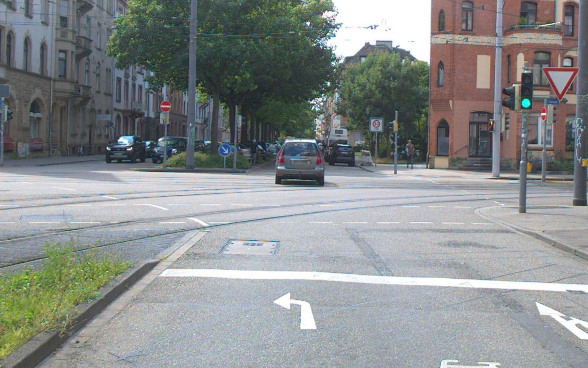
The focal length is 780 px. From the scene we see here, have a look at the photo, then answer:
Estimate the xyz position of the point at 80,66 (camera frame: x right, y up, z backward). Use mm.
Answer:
(-17580, 9194, -64583)

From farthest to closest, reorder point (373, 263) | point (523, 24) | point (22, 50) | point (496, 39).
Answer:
point (22, 50) > point (523, 24) > point (496, 39) > point (373, 263)

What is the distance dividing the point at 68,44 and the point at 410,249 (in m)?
51.8

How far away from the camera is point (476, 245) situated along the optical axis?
12153 mm

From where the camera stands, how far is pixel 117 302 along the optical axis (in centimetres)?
732

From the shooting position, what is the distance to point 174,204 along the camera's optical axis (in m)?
17.8

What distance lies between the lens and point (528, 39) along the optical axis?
157 ft

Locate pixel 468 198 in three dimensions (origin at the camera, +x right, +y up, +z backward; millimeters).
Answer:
(5038, -388, -22430)

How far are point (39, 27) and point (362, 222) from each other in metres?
44.9

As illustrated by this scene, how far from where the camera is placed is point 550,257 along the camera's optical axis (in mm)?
11051

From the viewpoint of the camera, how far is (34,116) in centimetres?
5442

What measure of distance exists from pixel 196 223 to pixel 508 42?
3904cm

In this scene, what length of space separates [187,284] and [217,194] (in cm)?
1340

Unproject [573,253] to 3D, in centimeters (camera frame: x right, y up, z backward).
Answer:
(427, -101, -1181)

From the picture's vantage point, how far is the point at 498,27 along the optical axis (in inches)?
1941

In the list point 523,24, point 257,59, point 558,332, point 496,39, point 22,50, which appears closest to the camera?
point 558,332

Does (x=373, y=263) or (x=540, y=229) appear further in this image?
(x=540, y=229)

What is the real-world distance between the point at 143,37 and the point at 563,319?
3973 centimetres

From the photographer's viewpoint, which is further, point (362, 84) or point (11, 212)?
point (362, 84)

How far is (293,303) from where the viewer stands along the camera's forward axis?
739 centimetres

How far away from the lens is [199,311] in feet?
23.0

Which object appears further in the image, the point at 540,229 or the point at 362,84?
the point at 362,84

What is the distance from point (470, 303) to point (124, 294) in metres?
3.36
